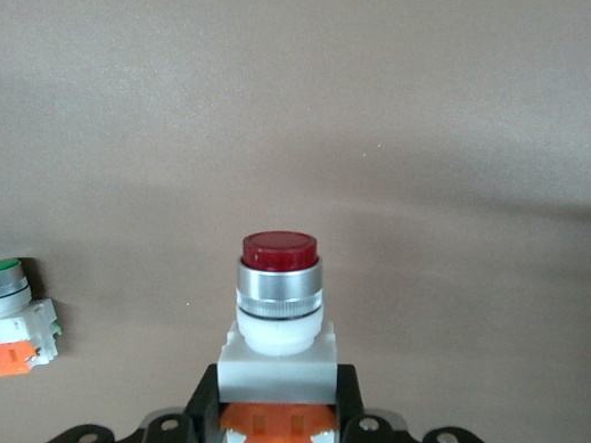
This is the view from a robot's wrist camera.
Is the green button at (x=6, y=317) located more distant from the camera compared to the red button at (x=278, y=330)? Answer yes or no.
Yes.
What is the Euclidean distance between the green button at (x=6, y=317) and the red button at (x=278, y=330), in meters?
distance from the green button at (x=6, y=317) to the red button at (x=278, y=330) is roughly 0.192 meters
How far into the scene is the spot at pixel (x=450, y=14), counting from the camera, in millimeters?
Along the camera's viewing axis, the spot at pixel (x=450, y=14) is 234 millimeters out.
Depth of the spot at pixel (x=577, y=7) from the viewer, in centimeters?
The spot at pixel (x=577, y=7) lies at roughly 23.3 centimeters from the camera.
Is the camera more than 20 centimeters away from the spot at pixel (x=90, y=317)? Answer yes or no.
Yes.
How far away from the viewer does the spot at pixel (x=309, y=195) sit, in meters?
The depth of the spot at pixel (x=309, y=195) is 0.255 meters.
